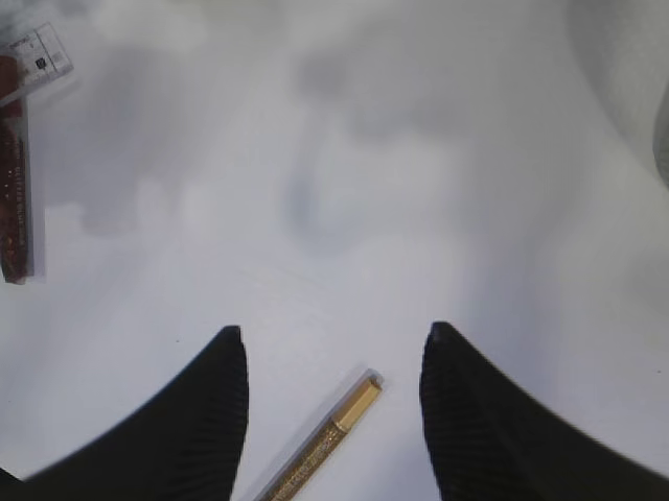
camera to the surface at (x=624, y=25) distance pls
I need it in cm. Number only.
27.6
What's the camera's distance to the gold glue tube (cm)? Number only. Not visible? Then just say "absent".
30.3
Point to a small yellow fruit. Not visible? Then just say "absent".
absent
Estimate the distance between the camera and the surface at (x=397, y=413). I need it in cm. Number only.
30.9
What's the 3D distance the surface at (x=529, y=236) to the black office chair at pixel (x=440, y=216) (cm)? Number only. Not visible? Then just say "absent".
absent
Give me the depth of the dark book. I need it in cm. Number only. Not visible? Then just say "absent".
absent
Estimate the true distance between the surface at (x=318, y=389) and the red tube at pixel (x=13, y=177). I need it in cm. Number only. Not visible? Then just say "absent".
21.8
